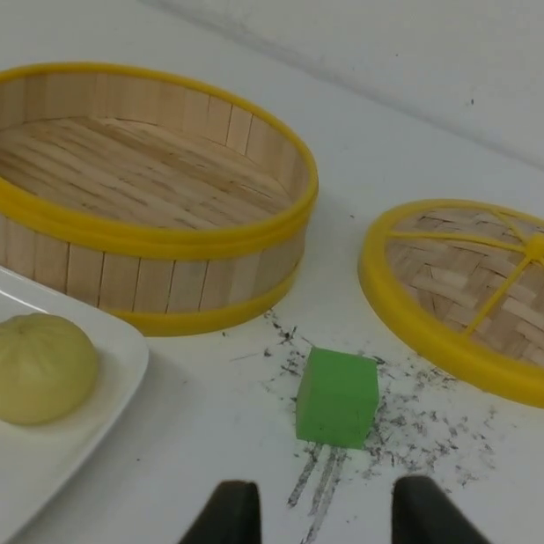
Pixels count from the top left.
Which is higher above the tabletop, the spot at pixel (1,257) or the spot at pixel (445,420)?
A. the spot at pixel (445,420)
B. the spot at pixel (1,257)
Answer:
B
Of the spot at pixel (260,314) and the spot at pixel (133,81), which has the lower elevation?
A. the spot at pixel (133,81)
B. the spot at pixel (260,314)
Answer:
B
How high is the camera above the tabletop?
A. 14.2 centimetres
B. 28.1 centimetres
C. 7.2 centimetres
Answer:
B
